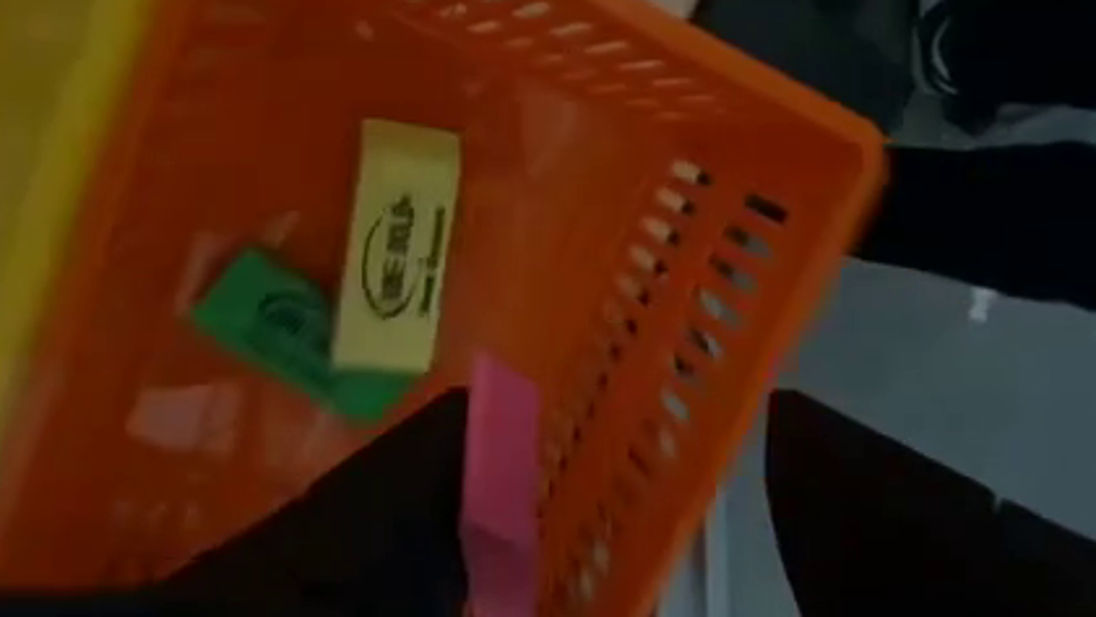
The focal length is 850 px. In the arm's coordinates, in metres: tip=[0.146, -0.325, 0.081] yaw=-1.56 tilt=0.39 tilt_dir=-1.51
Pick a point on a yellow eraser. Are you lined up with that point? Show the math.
Yellow eraser: pixel (391, 246)
Spot straight below the gripper: (447, 251)
Error right in the image ≈ -0.014 m
Error up in the image ≈ 0.006 m
Image right, in the arm's axes = (cos(yaw), sin(yaw)) = (cos(-1.56), sin(-1.56)) = (0.011, -1.000)
Image up, in the arm's axes = (-sin(yaw), cos(yaw)) = (1.000, 0.011)
Move = error right × image right + error up × image up = -0.014 × (0.011, -1.000) + 0.006 × (1.000, 0.011) = (0.006, 0.014) m
Goal = tip + move = (0.146, -0.325) + (0.006, 0.014) = (0.152, -0.311) m
Distance to move = √(0.006² + 0.014²) = 0.015 m
Lined up (within 0.02 m)? 0.015 < 0.02, so yes
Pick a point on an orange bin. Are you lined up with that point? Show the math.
Orange bin: pixel (316, 149)
Spot straight below the gripper: (447, 251)
Error right in the image ≈ -0.026 m
Error up in the image ≈ 0.024 m
Image right, in the arm's axes = (cos(yaw), sin(yaw)) = (cos(-1.56), sin(-1.56)) = (0.011, -1.000)
Image up, in the arm's axes = (-sin(yaw), cos(yaw)) = (1.000, 0.011)
Move = error right × image right + error up × image up = -0.026 × (0.011, -1.000) + 0.024 × (1.000, 0.011) = (0.024, 0.026) m
Goal = tip + move = (0.146, -0.325) + (0.024, 0.026) = (0.170, -0.299) m
Distance to move = √(0.024² + 0.026²) = 0.035 m
Lined up (within 0.02 m)? 0.035 ≥ 0.02, so no
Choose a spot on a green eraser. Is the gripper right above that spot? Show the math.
Green eraser: pixel (279, 326)
Spot straight below the gripper: (447, 251)
Error right in the image ≈ -0.037 m
Error up in the image ≈ -0.011 m
Image right, in the arm's axes = (cos(yaw), sin(yaw)) = (cos(-1.56), sin(-1.56)) = (0.011, -1.000)
Image up, in the arm's axes = (-sin(yaw), cos(yaw)) = (1.000, 0.011)
Move = error right × image right + error up × image up = -0.037 × (0.011, -1.000) + (-0.011) × (1.000, 0.011) = (-0.011, 0.037) m
Goal = tip + move = (0.146, -0.325) + (-0.011, 0.037) = (0.135, -0.288) m
Distance to move = √((-0.011)² + 0.037²) = 0.039 m
Lined up (within 0.02 m)? 0.039 ≥ 0.02, so no
